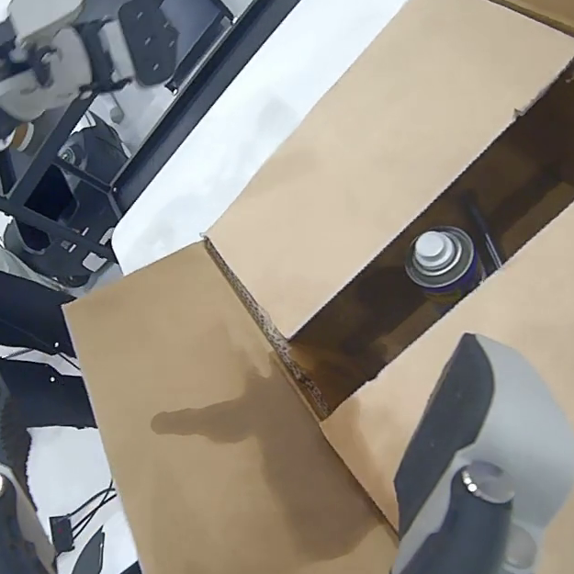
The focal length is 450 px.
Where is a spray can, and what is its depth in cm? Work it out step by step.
Location: (444, 261)
Opposite edges: (419, 286), (471, 239)
Size in pixels = sqrt((471 - 419)^2 + (286 - 239)^2) = 70 px
Physical size: about 4.3 cm
Distance from the camera = focal length * physical size / size in pixels = 450 * 4.3 / 70 = 27.6 cm
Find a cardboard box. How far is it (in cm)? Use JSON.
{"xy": [261, 376], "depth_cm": 27.5}
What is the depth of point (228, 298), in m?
0.316
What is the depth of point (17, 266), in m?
1.653
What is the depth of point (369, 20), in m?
0.509
